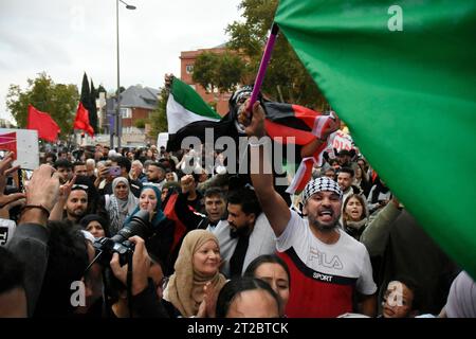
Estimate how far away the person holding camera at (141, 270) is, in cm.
233.8
